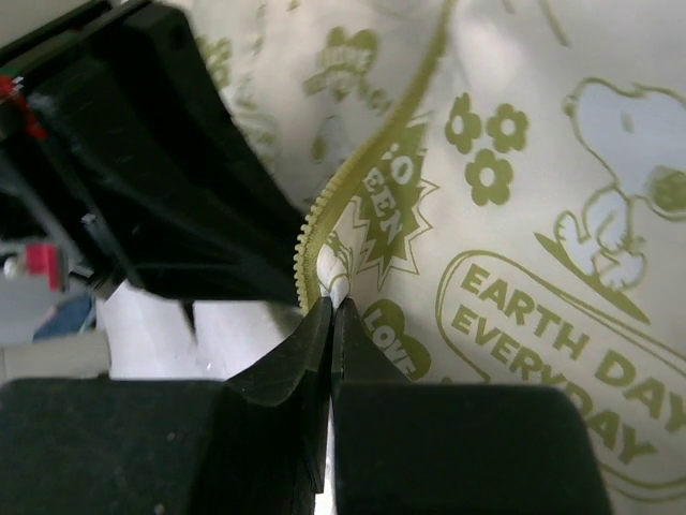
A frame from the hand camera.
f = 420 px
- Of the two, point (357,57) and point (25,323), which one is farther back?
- Point (25,323)
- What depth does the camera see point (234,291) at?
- 18.5 centimetres
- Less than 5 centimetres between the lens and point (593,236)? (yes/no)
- No
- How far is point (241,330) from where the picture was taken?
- 29.8 centimetres
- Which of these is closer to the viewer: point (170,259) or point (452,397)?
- Point (452,397)
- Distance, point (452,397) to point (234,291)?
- 16.4 centimetres
